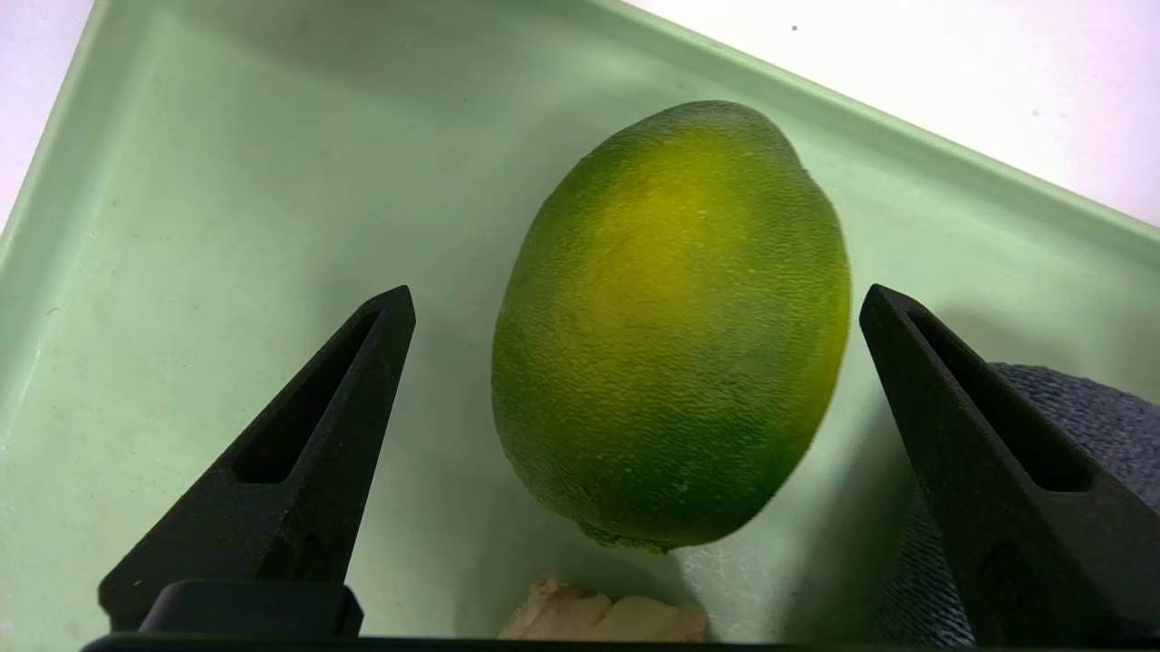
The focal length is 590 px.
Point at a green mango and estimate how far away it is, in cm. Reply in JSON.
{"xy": [671, 326], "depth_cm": 8.9}
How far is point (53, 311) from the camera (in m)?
0.150
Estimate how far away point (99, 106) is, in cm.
14.8
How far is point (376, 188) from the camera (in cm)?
14.9
